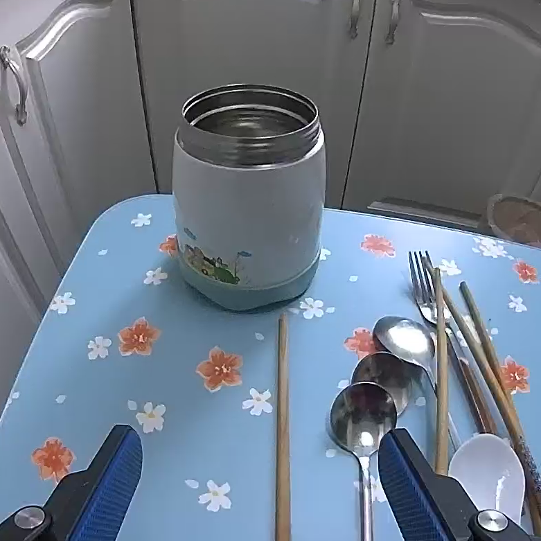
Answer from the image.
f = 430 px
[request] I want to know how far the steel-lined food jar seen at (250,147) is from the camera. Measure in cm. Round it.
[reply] 21
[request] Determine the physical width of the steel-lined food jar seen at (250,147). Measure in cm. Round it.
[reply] 9
